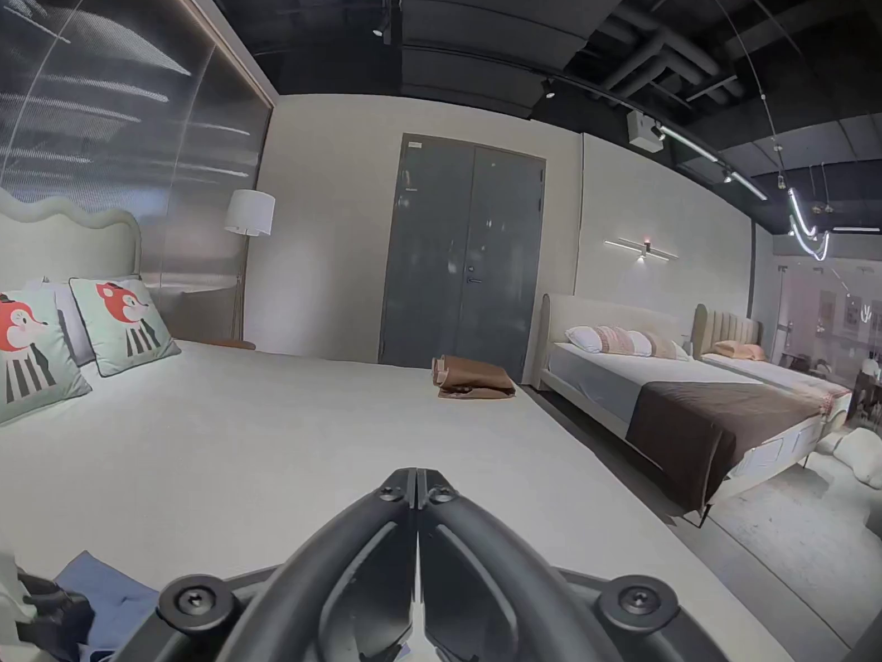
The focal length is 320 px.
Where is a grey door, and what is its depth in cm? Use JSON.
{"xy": [463, 252], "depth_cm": 289.9}
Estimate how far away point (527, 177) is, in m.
2.81
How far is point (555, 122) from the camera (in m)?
2.75
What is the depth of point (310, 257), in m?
2.78
